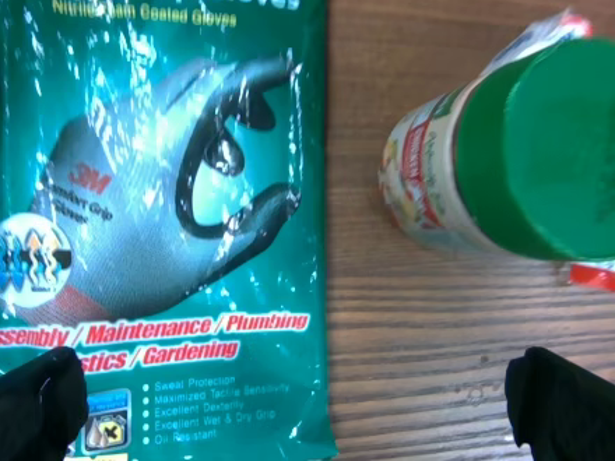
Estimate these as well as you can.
[request] To put the green-lidded jar on the opposite side of the green glove pack in the camera's view, should it be moved right or left?
(A) left
(B) right
[reply] A
[request] Suppose I flip the picture like a mirror. Where does the green-lidded jar land relative to the green glove pack: left or right?
(A) right
(B) left
[reply] B
